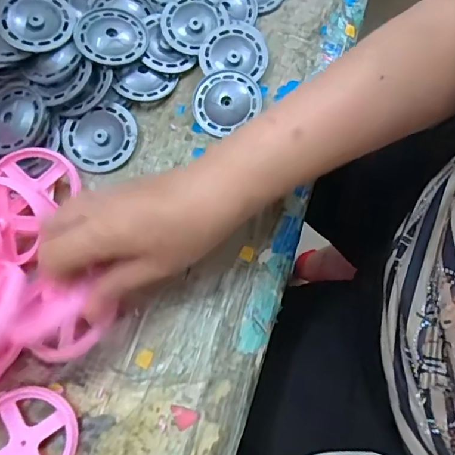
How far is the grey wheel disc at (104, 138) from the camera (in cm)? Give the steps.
Edge pixels: (61, 137), (138, 137)
Actual size ≈ 6.2 cm
Apparent size = 138 − 61 = 77 px
Focal length ≈ 470 px
Distance = focal length × actual size ÷ apparent size = 470 × 6.2 ÷ 77 = 37.8 cm
